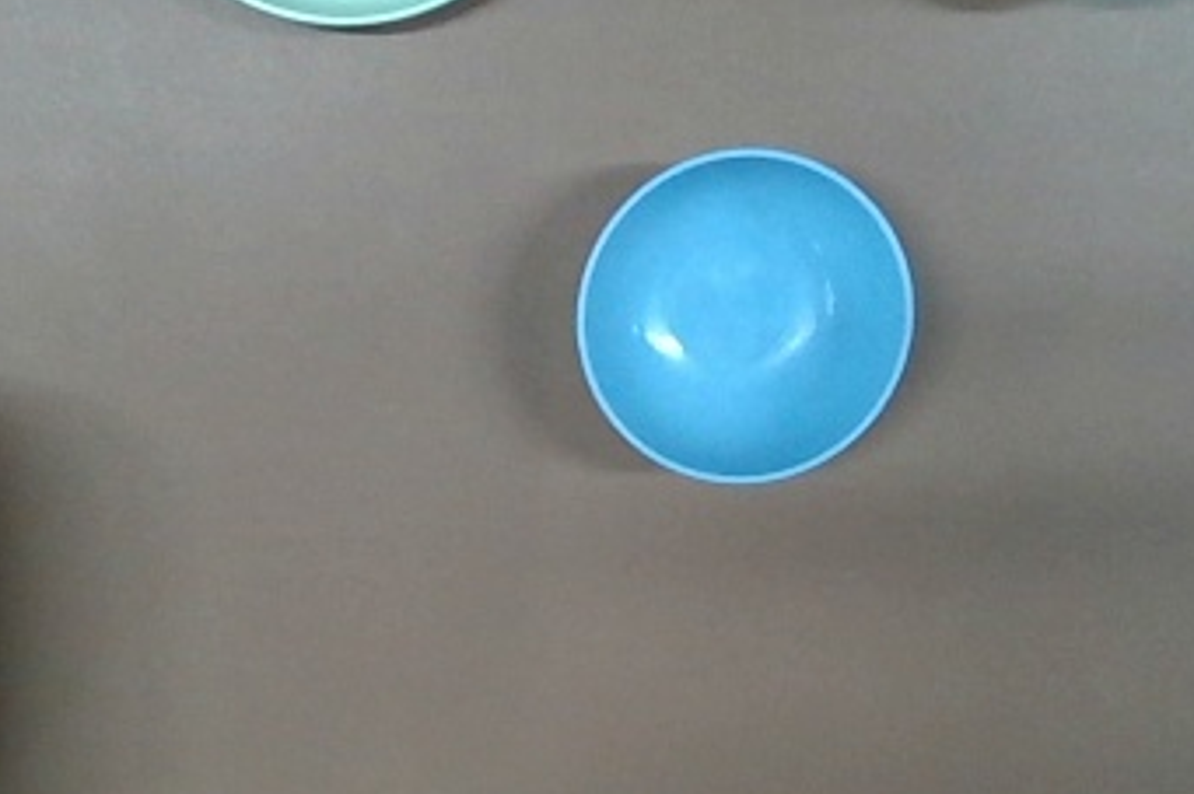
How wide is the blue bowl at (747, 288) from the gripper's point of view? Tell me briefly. Close to 13.4 cm.
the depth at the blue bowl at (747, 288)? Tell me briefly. About 59.4 cm from the camera.
